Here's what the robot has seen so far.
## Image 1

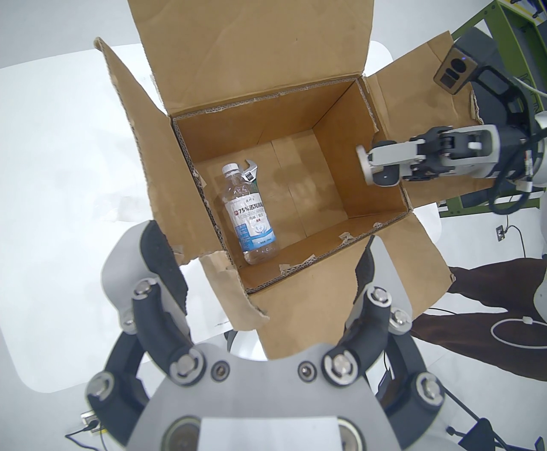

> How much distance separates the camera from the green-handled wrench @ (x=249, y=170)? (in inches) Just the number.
16.2
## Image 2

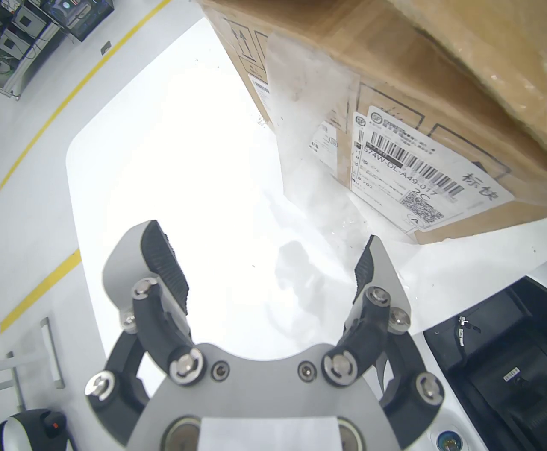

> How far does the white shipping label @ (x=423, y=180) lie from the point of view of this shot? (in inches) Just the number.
4.6
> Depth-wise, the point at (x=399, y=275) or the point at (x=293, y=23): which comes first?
point at (x=293, y=23)
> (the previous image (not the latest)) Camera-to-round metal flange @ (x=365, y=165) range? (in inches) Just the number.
10.0
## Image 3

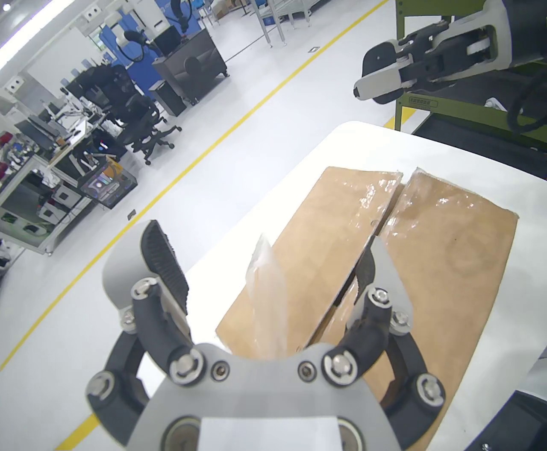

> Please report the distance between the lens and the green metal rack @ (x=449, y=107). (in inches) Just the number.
27.0
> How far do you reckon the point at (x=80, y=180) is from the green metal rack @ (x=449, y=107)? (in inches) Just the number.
125.0
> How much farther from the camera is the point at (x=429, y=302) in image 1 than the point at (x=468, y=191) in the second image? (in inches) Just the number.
6.6
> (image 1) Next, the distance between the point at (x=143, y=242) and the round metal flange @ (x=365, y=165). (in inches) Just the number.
10.2
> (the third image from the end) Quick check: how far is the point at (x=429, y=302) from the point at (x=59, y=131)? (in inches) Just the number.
25.5
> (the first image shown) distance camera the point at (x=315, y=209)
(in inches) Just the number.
17.9
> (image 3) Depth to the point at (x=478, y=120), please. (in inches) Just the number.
25.1
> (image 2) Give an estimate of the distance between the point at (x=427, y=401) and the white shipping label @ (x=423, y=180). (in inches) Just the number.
4.3
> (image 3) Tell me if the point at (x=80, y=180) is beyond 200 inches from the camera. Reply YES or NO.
NO
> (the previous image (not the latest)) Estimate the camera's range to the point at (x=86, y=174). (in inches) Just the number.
15.6
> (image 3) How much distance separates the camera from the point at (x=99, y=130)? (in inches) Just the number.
112.4
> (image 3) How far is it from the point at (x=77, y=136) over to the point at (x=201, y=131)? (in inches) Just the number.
56.3
